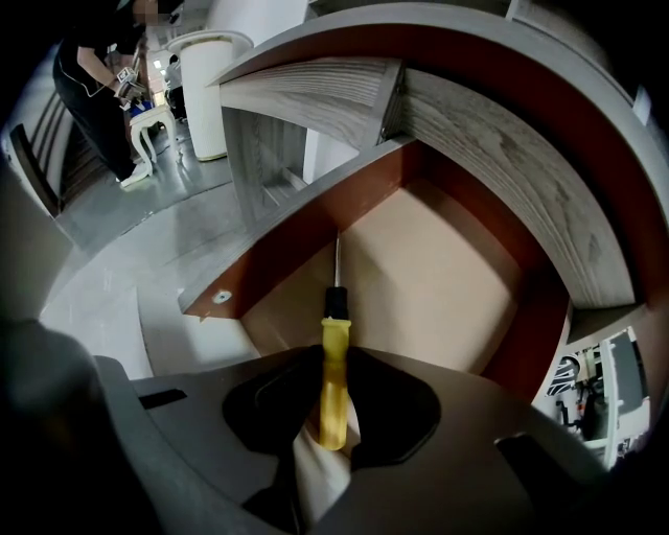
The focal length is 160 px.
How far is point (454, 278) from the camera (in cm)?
11.2
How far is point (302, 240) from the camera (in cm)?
10.5
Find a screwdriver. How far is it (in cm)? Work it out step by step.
Pixel: (336, 324)
Edge pixels: (323, 341), (349, 342)
Size in pixels = √((349 - 323)² + (342 - 341)²) = 26 px
True size ≈ 1.7 cm
Distance = focal length × true size / size in pixels = 160 × 1.7 / 26 = 10.5 cm
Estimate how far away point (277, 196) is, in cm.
63.3
